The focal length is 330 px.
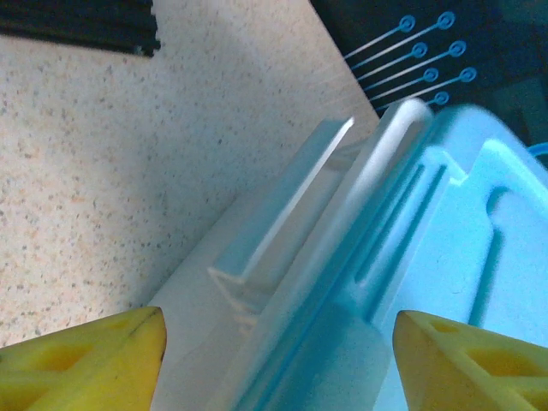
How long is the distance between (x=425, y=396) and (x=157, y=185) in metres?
0.23

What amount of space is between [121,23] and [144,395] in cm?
25.5

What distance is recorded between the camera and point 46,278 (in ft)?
0.69

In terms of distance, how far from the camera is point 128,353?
7.2 cm

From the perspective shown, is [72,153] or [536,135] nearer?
[72,153]

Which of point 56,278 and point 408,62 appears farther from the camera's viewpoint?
point 408,62

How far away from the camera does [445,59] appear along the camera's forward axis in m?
0.41

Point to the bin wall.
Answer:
[282,223]

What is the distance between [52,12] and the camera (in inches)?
8.51

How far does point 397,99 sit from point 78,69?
1.324ft

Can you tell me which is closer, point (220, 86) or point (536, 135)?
point (220, 86)

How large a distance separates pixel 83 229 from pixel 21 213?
3.6 cm

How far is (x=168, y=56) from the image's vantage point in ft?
0.92

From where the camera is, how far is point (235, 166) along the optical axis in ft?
1.03

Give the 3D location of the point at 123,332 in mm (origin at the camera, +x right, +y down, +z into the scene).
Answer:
(-34, 28, 74)

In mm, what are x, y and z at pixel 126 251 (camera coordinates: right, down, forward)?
(-108, 34, 242)

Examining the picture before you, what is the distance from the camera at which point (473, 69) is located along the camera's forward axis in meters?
0.41

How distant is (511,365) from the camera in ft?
0.22
